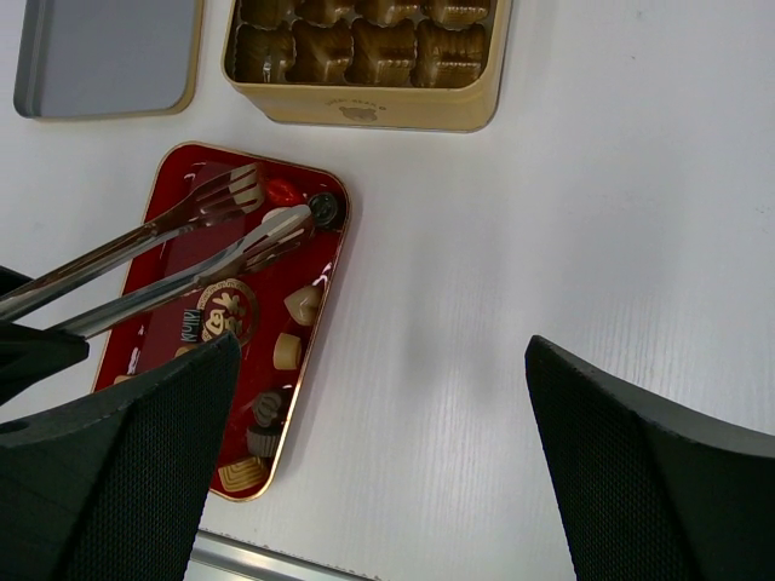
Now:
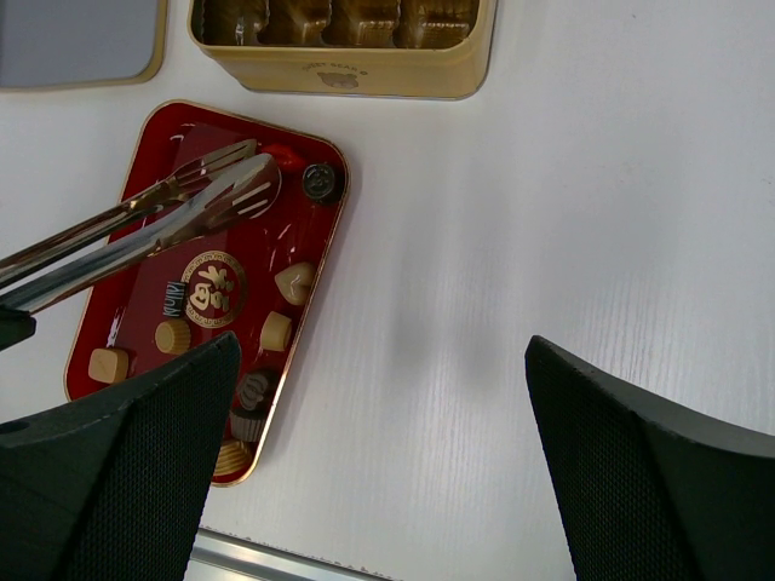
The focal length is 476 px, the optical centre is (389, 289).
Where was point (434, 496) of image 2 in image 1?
[445, 508]
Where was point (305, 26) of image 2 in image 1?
[328, 63]
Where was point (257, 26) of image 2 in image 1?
[283, 63]
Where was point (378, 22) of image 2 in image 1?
[395, 61]
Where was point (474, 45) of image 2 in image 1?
[485, 85]
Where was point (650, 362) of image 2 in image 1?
[652, 380]
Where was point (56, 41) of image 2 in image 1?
[94, 76]
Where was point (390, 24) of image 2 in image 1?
[407, 63]
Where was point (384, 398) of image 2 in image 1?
[398, 413]
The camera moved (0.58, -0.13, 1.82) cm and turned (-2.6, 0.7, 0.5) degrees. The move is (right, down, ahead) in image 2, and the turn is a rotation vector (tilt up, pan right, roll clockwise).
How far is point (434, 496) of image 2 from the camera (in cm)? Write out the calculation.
Same point in image 1: (445, 508)
Lens distortion: small
Without the rotation = (445, 508) rotated by (2.6, -0.7, -0.5) degrees = (440, 482)
Disparity in y = 482 - 496 = -14 px
Pixels from centre = 482 - 289 = 193 px
Depth = (focal length * move down - pixels from centre * move ahead) / disparity = (476 * (-0.13) - 193 * 1.82) / (-14) = (-61.88 - 351.26) / (-14) = -413.14 / (-14) = 29.5 cm
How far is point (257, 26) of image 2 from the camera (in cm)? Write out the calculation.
Same point in image 1: (283, 63)
Lens distortion: small
Without the rotation = (283, 63) rotated by (2.6, -0.7, -0.5) degrees = (272, 36)
Disparity in x = 272 - 257 = 15 px
Pixels from centre = 272 - 389 = -117 px
Depth = (focal length * move right - pixels from centre * move ahead) / disparity = (476 * 0.58 - (-117) * 1.82) / 15 = (276.08 - (-212.94)) / 15 = 489.02 / 15 = 32.6 cm
